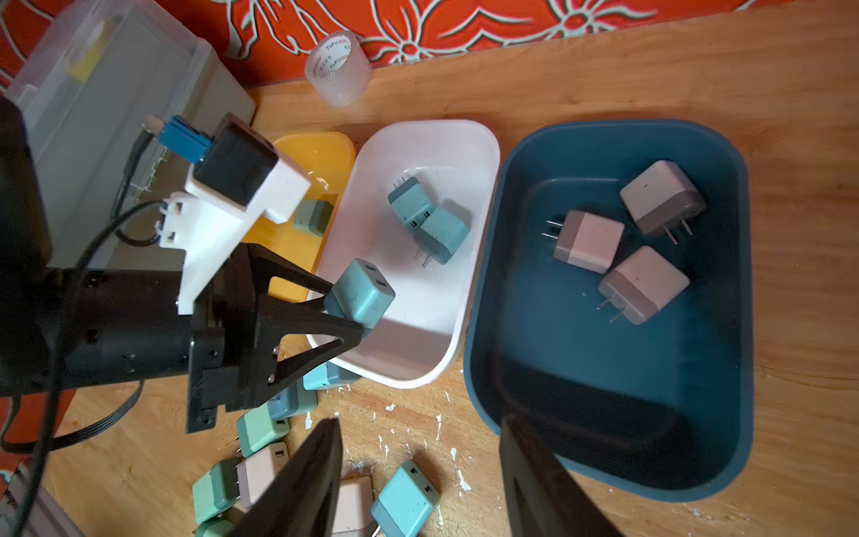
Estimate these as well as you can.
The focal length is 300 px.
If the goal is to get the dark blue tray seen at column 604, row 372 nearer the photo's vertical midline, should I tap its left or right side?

right

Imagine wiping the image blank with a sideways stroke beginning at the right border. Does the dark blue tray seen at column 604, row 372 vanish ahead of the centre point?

yes

